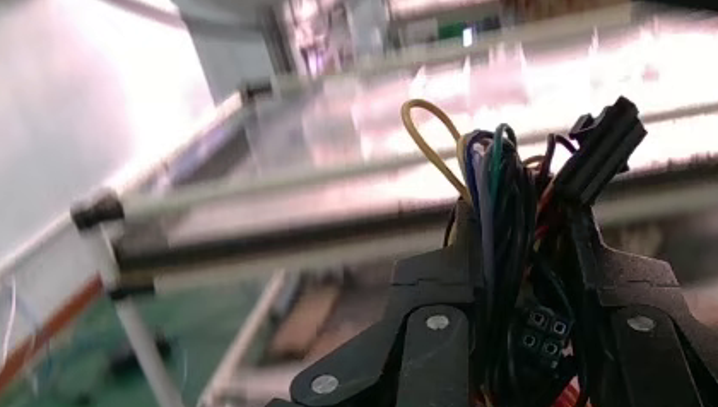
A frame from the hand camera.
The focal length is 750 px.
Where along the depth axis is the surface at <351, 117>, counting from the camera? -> It's 1395 millimeters away.
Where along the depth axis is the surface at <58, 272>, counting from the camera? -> It's 3134 millimeters away.
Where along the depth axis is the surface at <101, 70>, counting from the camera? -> It's 3524 millimeters away.
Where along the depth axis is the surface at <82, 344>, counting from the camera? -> It's 2938 millimeters away.
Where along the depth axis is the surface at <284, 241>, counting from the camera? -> It's 1027 millimeters away.
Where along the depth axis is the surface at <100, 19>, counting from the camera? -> It's 3539 millimeters away.
